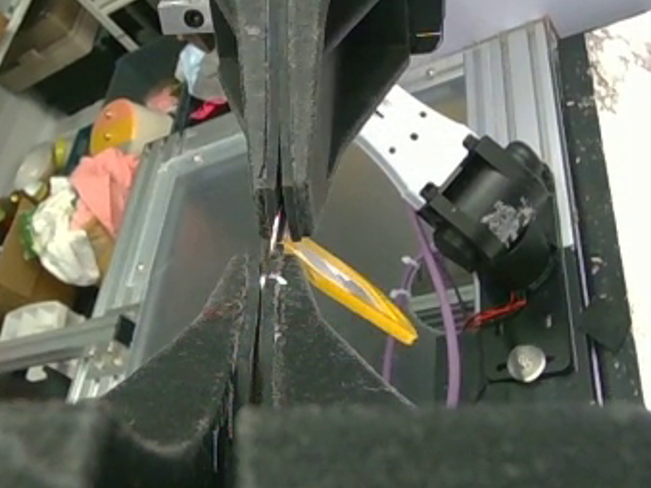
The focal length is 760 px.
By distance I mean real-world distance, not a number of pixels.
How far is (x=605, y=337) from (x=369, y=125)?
0.240 metres

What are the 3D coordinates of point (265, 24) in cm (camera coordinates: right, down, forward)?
(-1.2, -4.3, 14.5)

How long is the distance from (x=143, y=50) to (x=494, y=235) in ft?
7.817

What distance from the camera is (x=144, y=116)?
2.318m

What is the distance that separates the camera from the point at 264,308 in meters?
0.116

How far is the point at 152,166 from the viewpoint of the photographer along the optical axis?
1.053 m

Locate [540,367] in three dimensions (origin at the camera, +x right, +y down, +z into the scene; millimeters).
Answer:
(163, 93, 589)

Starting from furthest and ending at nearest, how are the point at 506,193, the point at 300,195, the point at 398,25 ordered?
the point at 506,193 → the point at 398,25 → the point at 300,195

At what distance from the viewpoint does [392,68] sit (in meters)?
0.189

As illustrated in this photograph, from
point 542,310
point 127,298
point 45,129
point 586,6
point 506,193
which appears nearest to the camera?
point 506,193

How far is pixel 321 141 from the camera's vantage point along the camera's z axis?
0.504 feet

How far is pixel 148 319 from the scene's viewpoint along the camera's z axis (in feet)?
2.880

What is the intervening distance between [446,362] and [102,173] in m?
1.658

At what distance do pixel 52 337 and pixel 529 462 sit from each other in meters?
0.980

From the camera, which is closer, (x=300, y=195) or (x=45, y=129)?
(x=300, y=195)

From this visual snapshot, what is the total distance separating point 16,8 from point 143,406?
2.675 meters

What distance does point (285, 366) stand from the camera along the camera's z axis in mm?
92

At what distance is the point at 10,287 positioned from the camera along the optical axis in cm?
205.9

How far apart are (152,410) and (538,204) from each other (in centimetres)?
50.3

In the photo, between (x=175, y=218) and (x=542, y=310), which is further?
(x=175, y=218)

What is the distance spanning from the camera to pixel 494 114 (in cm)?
75.8

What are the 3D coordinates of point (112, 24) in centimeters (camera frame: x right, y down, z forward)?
(-77.7, -80.0, 265.9)

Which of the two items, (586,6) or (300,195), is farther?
(586,6)
